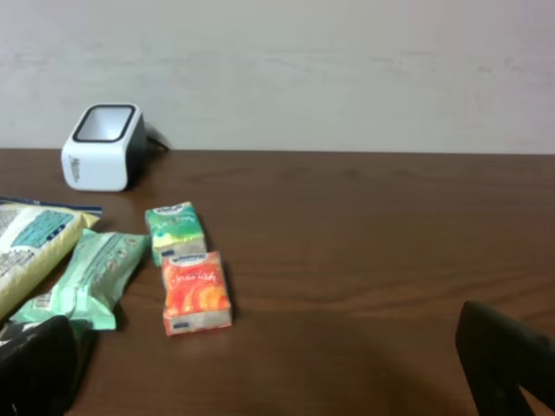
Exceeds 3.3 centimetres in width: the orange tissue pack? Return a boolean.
true

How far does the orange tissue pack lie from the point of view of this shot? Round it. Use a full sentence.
Relative to the camera, the orange tissue pack sits at a depth of 29 centimetres.

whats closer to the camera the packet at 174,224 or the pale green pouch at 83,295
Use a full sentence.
Comparing the packet at 174,224 with the pale green pouch at 83,295, the nearer to the camera is the pale green pouch.

